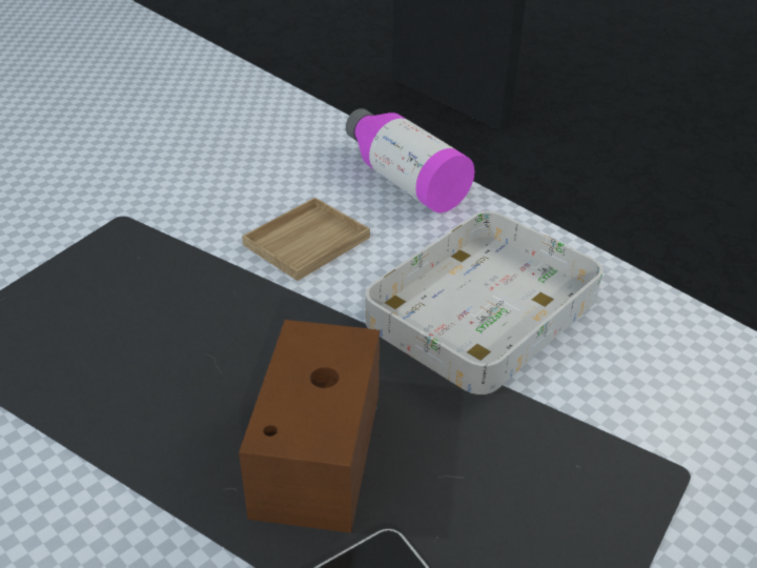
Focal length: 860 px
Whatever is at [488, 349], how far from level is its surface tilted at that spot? ~0°
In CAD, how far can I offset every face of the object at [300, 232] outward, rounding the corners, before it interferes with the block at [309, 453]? ~11.7 cm
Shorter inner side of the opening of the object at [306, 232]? ~6.5 cm
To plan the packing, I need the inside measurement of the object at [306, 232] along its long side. ~7.9 cm
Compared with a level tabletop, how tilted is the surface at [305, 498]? ~90°
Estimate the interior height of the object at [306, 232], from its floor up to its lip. ~0.8 cm
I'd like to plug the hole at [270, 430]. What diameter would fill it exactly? ~0.8 cm
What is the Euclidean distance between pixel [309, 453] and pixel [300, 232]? ~30.0 cm
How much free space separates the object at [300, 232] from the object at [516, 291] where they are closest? ~6.7 cm
